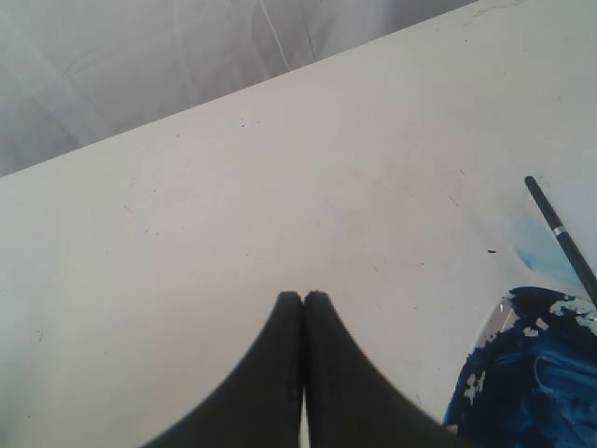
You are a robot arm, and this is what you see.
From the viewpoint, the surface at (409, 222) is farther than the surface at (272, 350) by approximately 37.3 cm.
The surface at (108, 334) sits 46.5 cm from the camera.
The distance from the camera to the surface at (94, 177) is 62.1 cm.
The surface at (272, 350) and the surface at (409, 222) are 39.1 cm apart.
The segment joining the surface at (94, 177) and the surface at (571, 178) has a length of 56.3 cm.
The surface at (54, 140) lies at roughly 76.9 cm from the camera.
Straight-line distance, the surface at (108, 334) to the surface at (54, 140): 44.0 cm.
